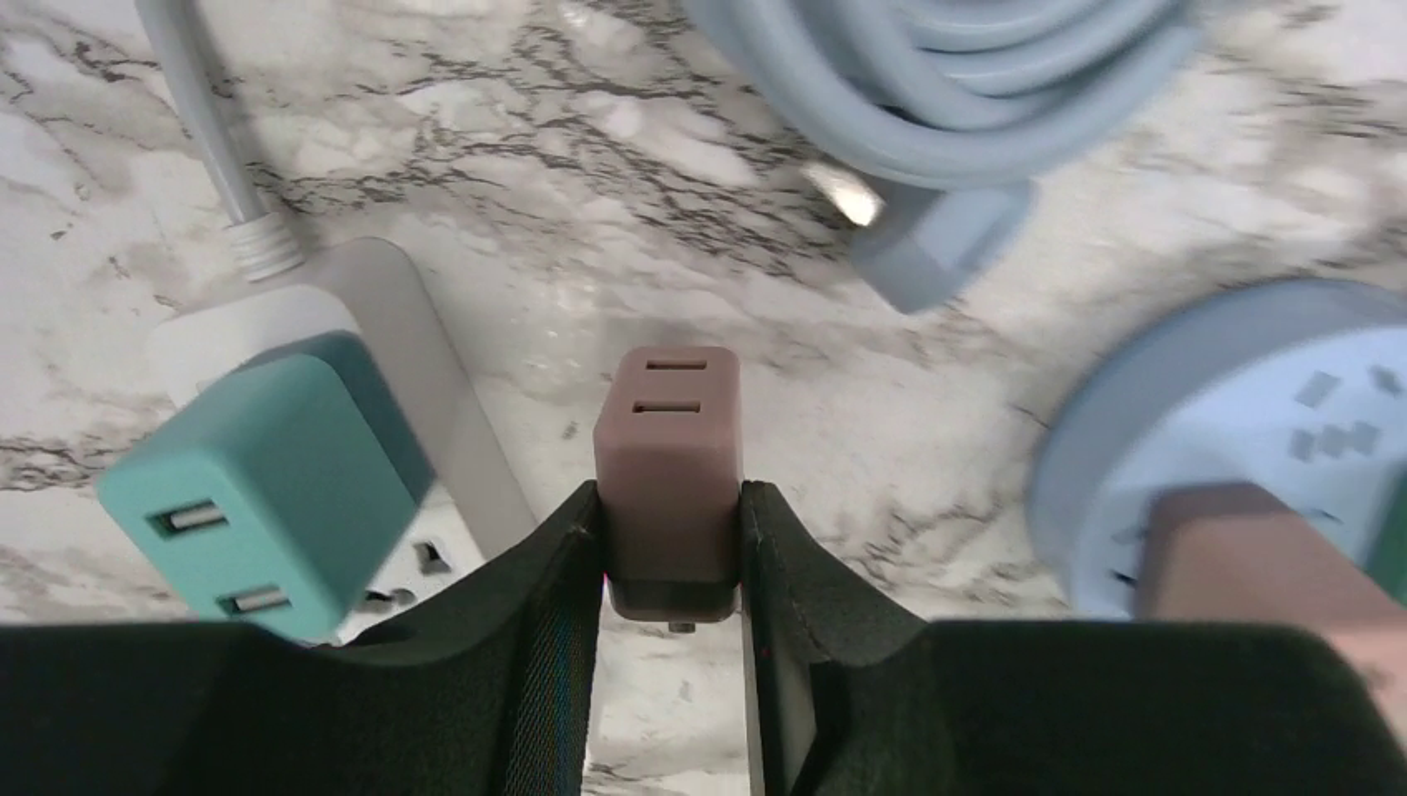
Query: Poking the teal plug at (266,493) so it moves away from the image's vertical centre line: left or right side?
A: right B: left
Result: A
Query: Suppose the brown plug at (671,413) gets packed so it sits right over the white power strip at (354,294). In the photo, does the brown plug at (671,413) move right or left?
A: right B: left
Result: B
Query: With the photo rotated by two full turns, is the brown plug at (671,413) to the right or left of the white power strip?
A: left B: right
Result: B
Query: If you cut the picture in two and binned the half without the teal plug at (266,493), which half, left or right, did you bin?
A: left B: right
Result: B
Query: Rotate this image 180 degrees: would the white power strip then appear lower than the teal plug at (266,493)?
A: yes B: no
Result: A
